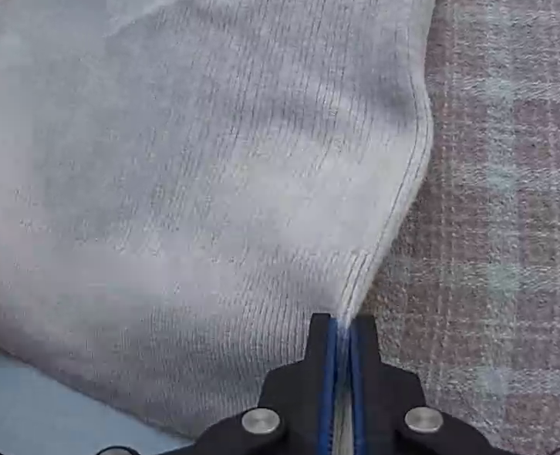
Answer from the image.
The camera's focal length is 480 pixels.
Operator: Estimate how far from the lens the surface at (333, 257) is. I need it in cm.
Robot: It's 17.6 cm away.
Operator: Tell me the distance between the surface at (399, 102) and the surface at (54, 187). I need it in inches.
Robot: I'd say 7.8 in.
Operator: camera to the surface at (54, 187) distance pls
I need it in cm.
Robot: Estimated at 25.7 cm.
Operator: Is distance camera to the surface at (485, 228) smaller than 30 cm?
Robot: yes
